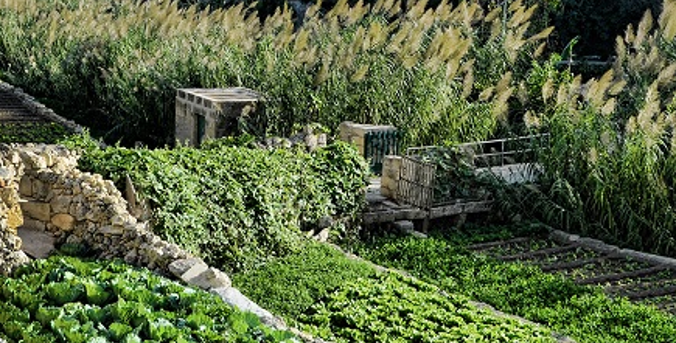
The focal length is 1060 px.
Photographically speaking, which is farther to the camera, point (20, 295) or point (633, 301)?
point (633, 301)

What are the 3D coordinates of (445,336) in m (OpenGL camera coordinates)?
(0.77, -1.20, -8.08)

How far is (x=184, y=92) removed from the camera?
1463cm

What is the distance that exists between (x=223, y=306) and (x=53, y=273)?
151cm

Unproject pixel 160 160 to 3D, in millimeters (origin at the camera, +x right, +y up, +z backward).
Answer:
(-1720, 102, -10219)

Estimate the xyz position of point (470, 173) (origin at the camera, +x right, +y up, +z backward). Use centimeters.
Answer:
(152, -1, -1287)

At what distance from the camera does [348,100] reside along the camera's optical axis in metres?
14.1

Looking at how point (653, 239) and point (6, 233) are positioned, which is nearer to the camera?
point (6, 233)

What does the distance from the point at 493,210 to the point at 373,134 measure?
1681mm

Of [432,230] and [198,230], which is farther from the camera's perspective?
[432,230]

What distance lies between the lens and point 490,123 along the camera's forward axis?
14.0m

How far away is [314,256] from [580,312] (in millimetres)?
2505

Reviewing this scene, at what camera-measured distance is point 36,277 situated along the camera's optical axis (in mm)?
7618

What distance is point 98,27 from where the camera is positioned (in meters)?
20.4

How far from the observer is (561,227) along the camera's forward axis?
485 inches

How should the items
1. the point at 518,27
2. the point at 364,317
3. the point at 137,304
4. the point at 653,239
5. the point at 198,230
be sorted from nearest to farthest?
the point at 137,304, the point at 364,317, the point at 198,230, the point at 653,239, the point at 518,27

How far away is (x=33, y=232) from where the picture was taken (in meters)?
9.56

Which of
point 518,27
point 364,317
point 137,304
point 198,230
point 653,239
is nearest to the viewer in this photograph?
point 137,304

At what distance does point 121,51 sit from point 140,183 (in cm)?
864

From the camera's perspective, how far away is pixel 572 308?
938cm

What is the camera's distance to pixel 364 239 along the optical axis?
11.9 metres

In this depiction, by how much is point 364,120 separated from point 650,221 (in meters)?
3.98

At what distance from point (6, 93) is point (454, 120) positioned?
11.1 m
